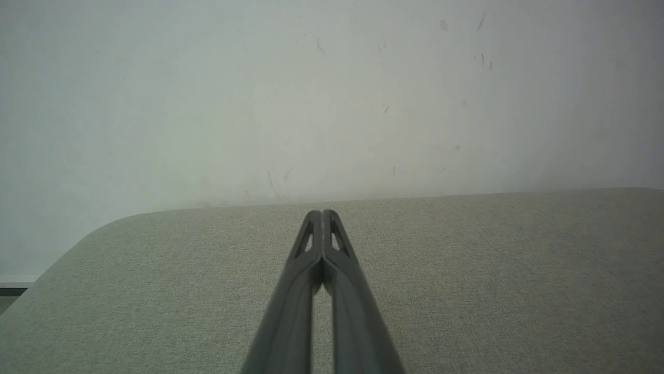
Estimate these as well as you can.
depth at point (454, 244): 315 mm
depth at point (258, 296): 257 mm
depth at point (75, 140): 473 mm
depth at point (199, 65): 418 mm
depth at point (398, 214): 384 mm
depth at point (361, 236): 336 mm
